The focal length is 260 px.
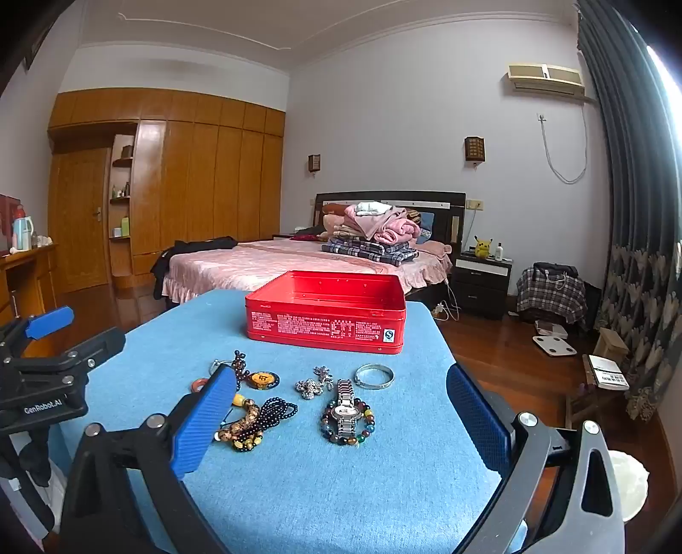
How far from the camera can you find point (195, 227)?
9.592 ft

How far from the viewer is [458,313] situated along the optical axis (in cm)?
196.6

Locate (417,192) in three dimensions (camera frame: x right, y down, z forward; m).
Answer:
(0.768, -0.992, 2.450)

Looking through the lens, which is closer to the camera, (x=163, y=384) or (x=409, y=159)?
(x=163, y=384)

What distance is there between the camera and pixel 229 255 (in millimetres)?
1599

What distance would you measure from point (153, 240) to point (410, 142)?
3.14 metres

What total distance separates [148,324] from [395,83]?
3261 millimetres

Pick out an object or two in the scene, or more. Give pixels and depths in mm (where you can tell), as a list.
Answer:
- round amber-yellow pendant [264,379]: 284 mm
- wooden floor [504,354]: 1306 mm
- dark beaded strand [276,411]
- sparkly flower brooch [316,383]: 275 mm
- plain silver bangle [374,376]
- open red tin box [326,313]: 360 mm

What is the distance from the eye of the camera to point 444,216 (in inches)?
89.88

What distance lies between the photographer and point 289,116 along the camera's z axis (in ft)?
11.33

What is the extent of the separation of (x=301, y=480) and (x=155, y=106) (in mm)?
3723

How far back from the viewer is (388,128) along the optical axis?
8.233ft

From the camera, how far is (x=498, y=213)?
6.555ft

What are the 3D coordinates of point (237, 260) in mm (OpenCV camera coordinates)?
(-572, -166, 1358)

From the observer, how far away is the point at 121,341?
12.3 cm

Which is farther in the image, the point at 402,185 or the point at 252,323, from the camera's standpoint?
the point at 402,185

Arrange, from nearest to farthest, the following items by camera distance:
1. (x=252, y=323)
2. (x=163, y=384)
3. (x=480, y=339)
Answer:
(x=163, y=384) < (x=252, y=323) < (x=480, y=339)

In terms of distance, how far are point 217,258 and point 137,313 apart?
1279mm
